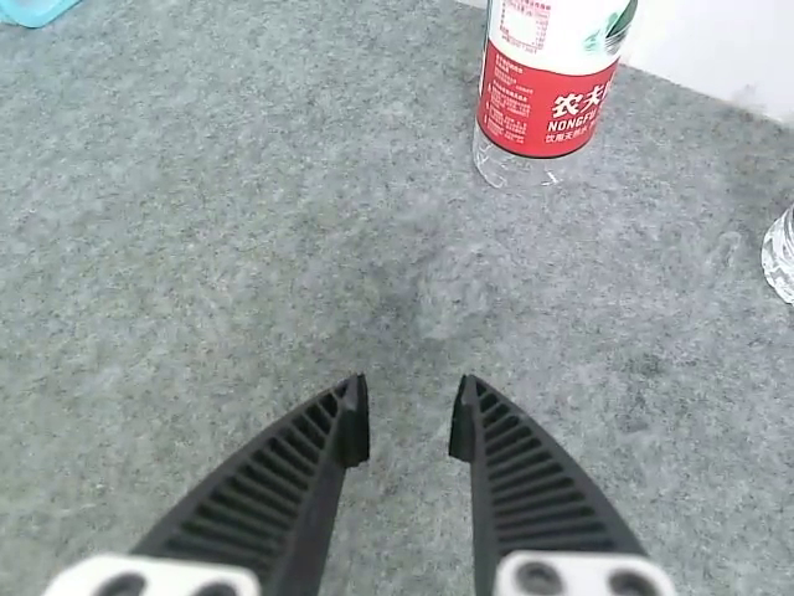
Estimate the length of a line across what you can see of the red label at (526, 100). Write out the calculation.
Actual size ≈ 5.6 cm
Edge pixels: (481, 94), (599, 112)
Size in pixels = √((599 - 481)² + (112 - 94)²) = 119 px
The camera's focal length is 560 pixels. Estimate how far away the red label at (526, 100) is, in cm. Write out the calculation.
Distance from the camera = focal length × actual size / size in pixels = 560 × 5.6 / 119 = 26.4 cm
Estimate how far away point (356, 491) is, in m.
0.24
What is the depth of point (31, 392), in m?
0.27
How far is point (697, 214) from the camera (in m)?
0.30
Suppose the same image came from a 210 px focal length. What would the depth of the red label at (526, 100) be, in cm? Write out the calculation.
Distance from the camera = focal length × actual size / size in pixels = 210 × 5.6 / 119 = 9.9 cm
